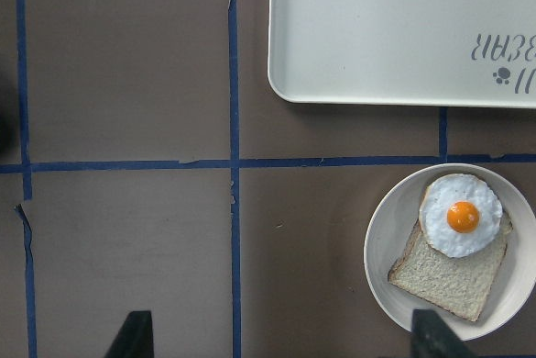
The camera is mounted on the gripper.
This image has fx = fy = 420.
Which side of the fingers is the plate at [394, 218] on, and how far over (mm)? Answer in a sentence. To be in line with the plate at [394, 218], the fingertips should slide 159 mm to the right.
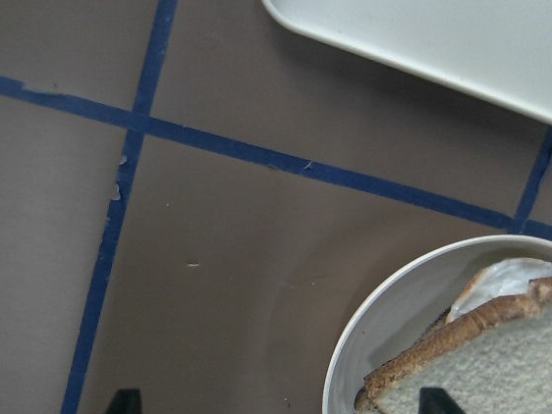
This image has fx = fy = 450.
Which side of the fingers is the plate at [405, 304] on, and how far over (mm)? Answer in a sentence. To be in line with the plate at [405, 304], the fingertips should slide 86 mm to the right.
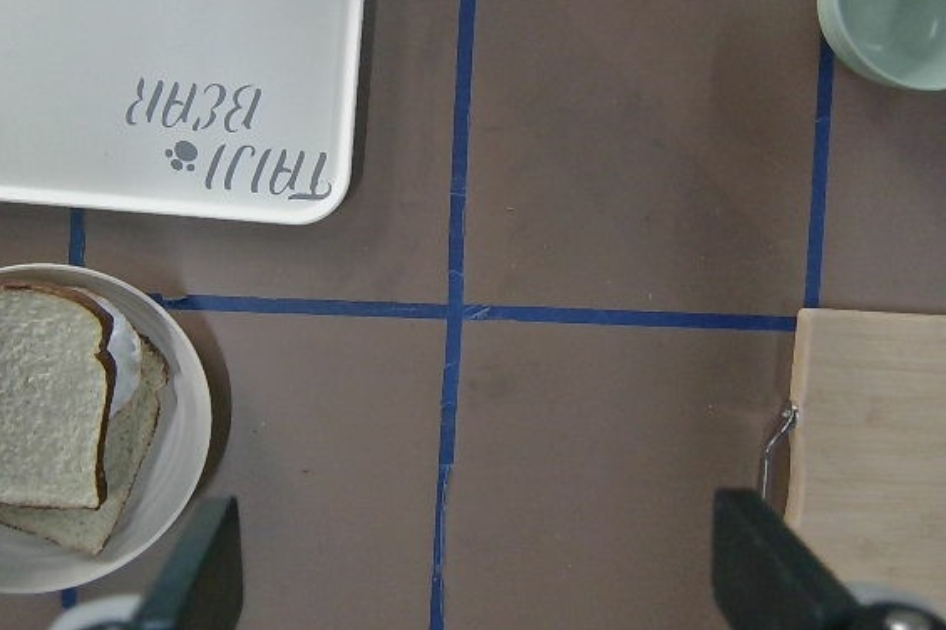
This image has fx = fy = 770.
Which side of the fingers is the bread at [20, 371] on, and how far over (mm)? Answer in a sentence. To be in line with the bread at [20, 371], the fingertips should slide 247 mm to the left.
